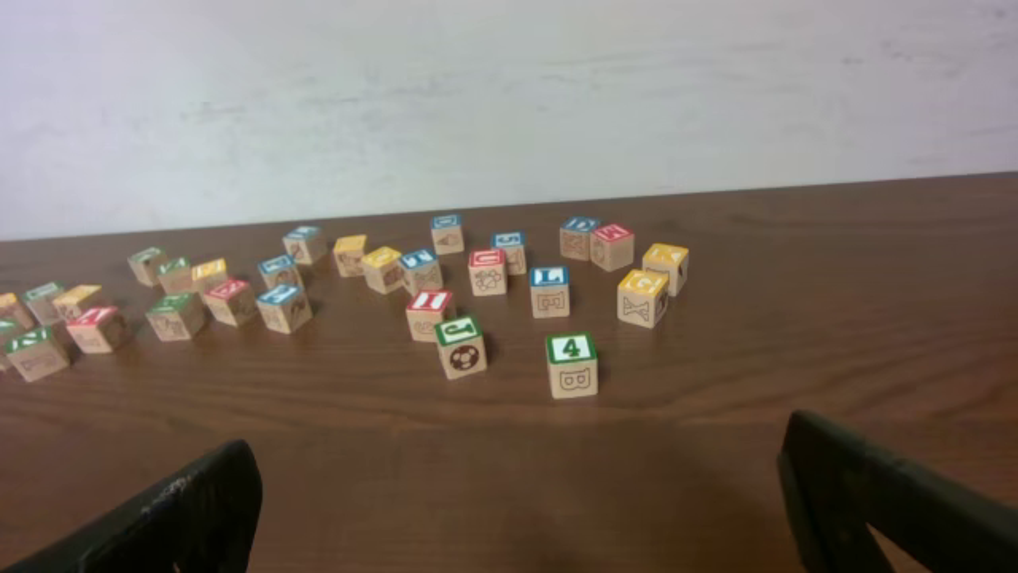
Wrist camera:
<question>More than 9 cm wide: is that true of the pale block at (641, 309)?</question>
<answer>No.</answer>
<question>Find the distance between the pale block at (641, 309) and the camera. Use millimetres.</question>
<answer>388 mm.</answer>
